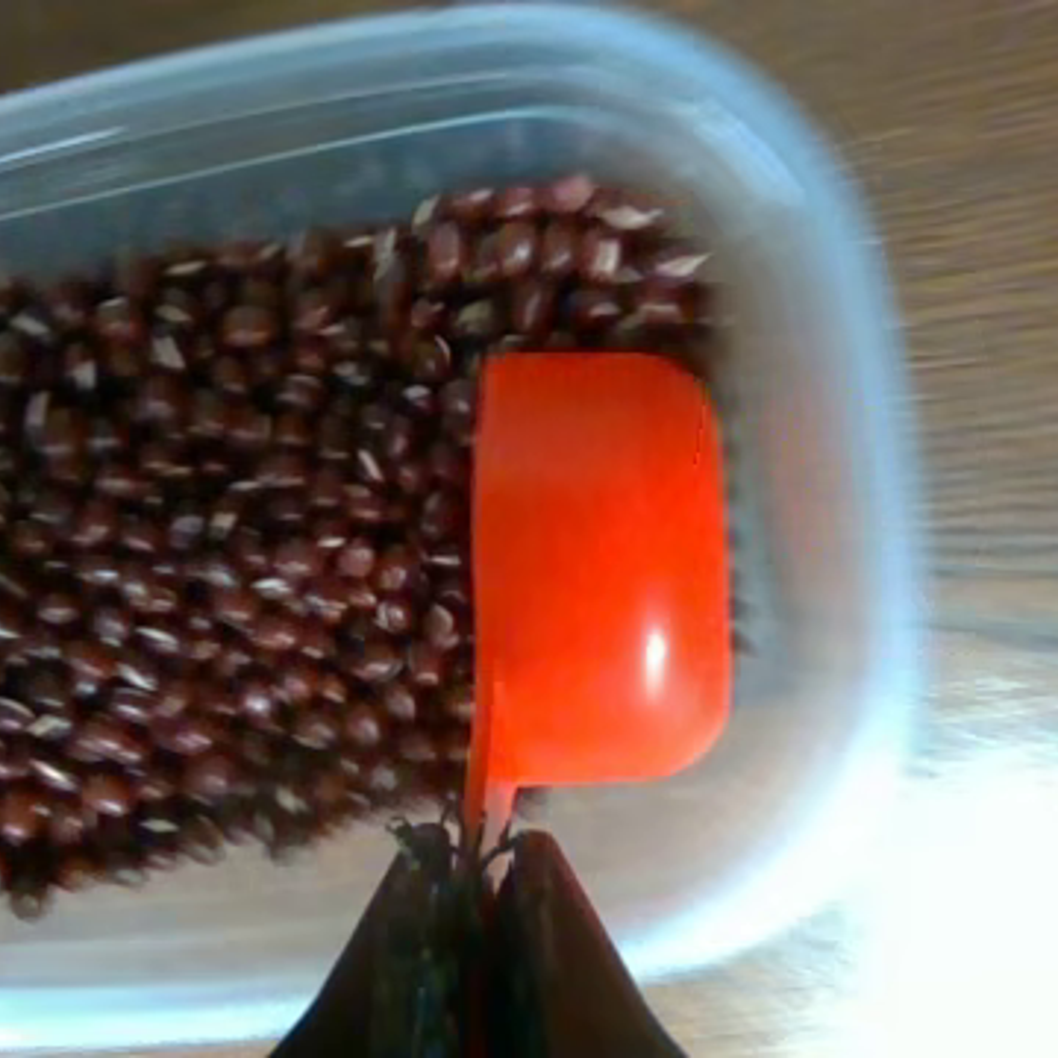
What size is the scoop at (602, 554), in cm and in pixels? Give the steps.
Physical span ~ 5.6 cm
Edge pixels: (596, 780), (608, 354)
Apparent span = sqrt((608 - 596)**2 + (780 - 354)**2) = 426 px
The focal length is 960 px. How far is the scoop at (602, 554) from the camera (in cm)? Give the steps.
Depth = focal length * physical span / apparent span = 960 * 5.6 / 426 = 12.6 cm
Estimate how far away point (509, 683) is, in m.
0.117
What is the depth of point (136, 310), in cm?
13.1
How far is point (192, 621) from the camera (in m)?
0.138
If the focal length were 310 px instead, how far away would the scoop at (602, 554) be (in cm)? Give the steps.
Depth = focal length * physical span / apparent span = 310 * 5.6 / 426 = 4.1 cm
